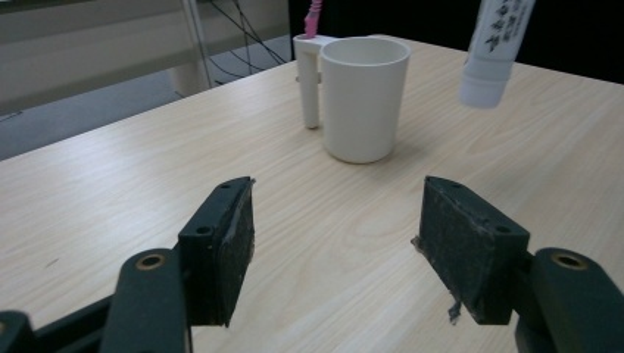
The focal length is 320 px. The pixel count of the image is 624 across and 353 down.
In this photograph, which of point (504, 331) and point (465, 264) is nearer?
point (465, 264)

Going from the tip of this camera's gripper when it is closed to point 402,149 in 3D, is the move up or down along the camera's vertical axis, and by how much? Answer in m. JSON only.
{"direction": "up", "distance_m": 0.036}

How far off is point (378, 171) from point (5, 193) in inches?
13.67

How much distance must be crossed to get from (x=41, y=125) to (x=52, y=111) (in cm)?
17.7

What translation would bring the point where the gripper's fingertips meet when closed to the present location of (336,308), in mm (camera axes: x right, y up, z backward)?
(5, -72, -81)

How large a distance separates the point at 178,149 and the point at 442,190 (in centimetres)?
30.9

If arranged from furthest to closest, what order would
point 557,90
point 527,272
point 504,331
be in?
point 557,90, point 504,331, point 527,272

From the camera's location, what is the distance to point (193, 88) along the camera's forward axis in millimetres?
1717

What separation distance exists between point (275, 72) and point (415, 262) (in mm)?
386

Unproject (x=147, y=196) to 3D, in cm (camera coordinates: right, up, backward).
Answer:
(-14.6, -1.7, -28.2)

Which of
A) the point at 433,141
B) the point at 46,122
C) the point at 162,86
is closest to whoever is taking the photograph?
the point at 433,141

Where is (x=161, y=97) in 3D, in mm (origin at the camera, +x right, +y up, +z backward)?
(-921, 484, -1940)

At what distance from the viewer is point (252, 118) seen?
38.8 cm

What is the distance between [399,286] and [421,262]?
0.03m

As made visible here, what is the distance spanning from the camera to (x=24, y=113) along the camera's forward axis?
182.7cm

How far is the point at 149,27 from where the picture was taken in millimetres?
1307

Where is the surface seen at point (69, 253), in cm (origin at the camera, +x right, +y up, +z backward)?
(-18.0, -5.7, -23.6)

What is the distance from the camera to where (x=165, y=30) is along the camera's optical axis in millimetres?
1355

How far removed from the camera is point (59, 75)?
118.0 cm

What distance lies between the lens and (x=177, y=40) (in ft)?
4.61

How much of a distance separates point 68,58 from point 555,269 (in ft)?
5.03

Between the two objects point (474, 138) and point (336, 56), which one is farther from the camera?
point (474, 138)

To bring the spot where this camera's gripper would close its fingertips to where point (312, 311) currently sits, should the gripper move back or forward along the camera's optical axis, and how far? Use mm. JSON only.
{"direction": "forward", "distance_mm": 80}

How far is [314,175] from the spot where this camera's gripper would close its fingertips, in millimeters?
183

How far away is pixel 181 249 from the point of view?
6.8 centimetres

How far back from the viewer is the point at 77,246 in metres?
0.24
